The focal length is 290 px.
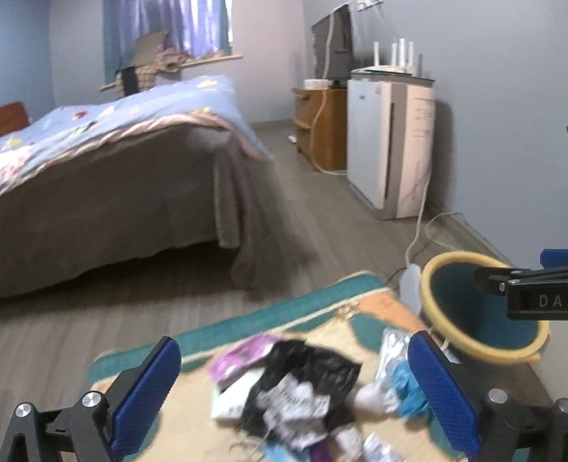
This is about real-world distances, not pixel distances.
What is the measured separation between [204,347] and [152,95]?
1.628 m

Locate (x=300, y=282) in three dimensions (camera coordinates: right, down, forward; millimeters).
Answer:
(47, 153, 840)

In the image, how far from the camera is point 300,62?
2.803m

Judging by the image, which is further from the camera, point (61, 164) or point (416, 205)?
point (416, 205)

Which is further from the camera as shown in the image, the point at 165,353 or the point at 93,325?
the point at 93,325

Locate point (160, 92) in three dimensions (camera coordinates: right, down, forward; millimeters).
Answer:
(-783, -897, 1549)

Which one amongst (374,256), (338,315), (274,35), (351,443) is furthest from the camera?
(274,35)

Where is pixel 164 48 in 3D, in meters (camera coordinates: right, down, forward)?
(-1.462, -2.263, 2.749)

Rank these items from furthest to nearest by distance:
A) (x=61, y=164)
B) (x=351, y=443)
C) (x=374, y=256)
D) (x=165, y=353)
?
1. (x=374, y=256)
2. (x=61, y=164)
3. (x=351, y=443)
4. (x=165, y=353)

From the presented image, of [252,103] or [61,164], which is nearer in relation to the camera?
[61,164]

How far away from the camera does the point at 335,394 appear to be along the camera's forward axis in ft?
0.875

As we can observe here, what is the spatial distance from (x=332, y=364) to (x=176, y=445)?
0.220 metres

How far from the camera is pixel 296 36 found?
2.635 metres

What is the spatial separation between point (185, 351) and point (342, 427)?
242 millimetres

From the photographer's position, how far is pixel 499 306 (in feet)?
1.458

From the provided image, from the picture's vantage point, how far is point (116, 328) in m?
0.706

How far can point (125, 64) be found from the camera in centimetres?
254.0

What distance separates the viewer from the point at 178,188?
2.353 ft

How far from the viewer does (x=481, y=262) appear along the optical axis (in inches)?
18.16

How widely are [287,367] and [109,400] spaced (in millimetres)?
262

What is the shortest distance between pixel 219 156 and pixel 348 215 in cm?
66.7

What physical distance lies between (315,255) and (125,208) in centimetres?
62.3

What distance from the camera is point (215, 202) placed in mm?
714
